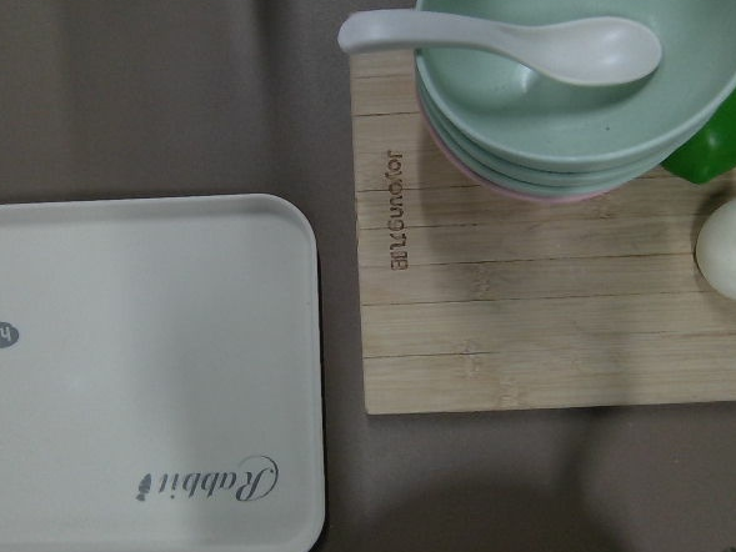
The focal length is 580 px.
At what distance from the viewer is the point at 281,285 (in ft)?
1.171

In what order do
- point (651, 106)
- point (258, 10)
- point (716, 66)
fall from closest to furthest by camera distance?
point (716, 66)
point (651, 106)
point (258, 10)

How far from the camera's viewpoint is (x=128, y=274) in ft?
1.186

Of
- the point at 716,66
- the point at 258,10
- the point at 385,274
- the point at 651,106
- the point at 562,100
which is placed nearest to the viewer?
the point at 716,66

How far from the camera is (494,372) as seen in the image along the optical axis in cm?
33.4

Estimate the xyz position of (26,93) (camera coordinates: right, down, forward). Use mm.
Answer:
(-217, -117, 369)

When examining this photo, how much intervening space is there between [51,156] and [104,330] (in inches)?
4.54

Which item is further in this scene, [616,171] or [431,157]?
[431,157]

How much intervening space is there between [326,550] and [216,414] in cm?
10.6

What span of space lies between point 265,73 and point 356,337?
6.89 inches

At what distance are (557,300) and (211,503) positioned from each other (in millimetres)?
242

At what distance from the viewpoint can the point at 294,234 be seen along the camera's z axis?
0.358 meters

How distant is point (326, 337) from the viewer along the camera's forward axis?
355 mm

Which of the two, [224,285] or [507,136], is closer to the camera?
[507,136]

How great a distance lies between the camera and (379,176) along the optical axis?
34.1cm

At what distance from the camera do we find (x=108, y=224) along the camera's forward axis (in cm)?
36.3

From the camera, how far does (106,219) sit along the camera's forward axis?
1.192 ft

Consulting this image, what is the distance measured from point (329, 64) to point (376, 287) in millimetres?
144

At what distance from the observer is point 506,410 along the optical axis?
0.347 metres

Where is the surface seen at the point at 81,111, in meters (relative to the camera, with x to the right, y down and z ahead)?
(-0.181, -0.104, 0.367)

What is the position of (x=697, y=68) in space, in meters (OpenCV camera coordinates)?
(0.139, -0.088, 0.242)

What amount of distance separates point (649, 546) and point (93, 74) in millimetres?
448

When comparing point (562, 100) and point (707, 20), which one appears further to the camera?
point (562, 100)
